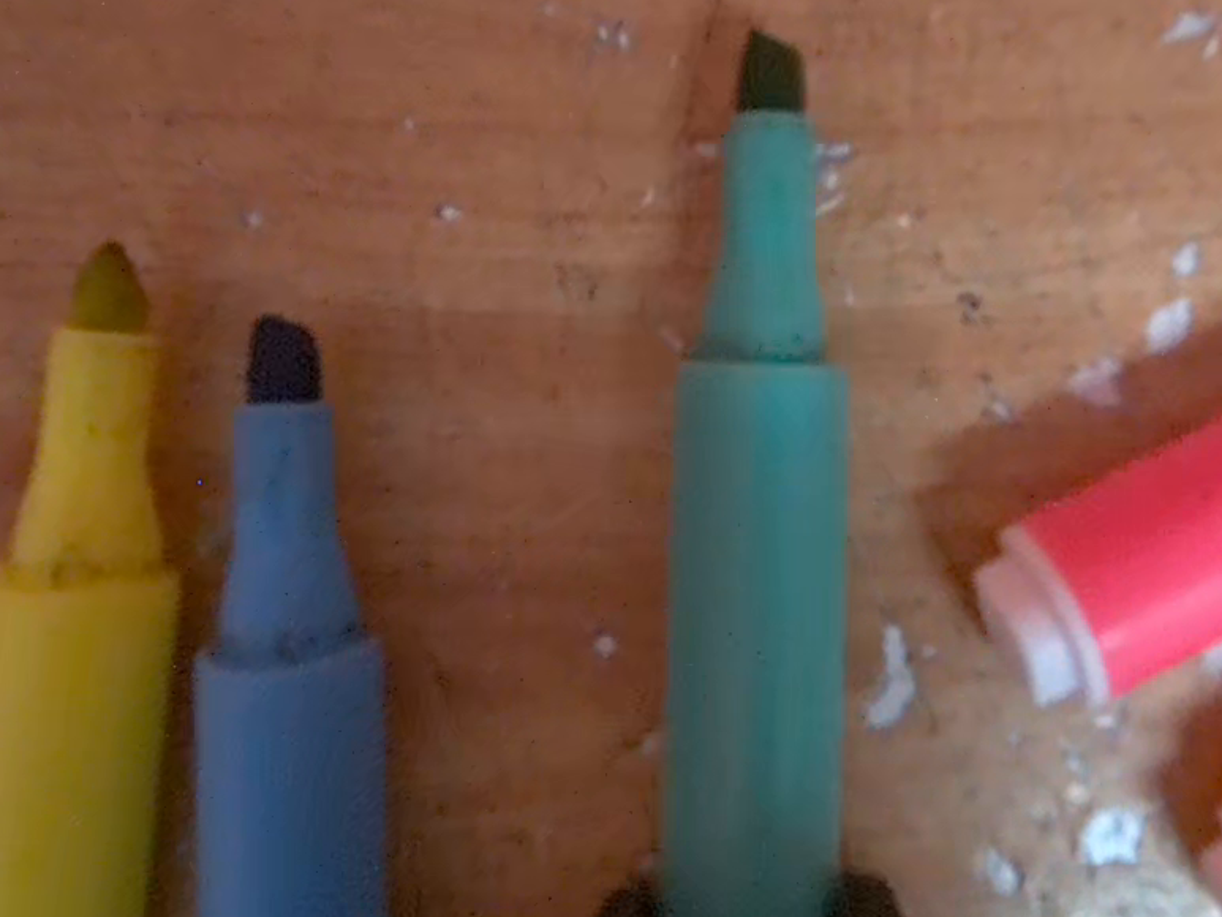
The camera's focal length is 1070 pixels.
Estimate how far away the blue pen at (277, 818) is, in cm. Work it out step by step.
Real size ~ 1.5 cm
Opposite edges: (196, 820), (385, 817)
Apparent size = sqrt((385 - 196)**2 + (820 - 817)**2) = 189 px
Depth = focal length * real size / apparent size = 1070 * 1.5 / 189 = 8.5 cm
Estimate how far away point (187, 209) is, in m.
0.099
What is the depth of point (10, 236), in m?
0.099
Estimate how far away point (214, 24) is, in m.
0.099
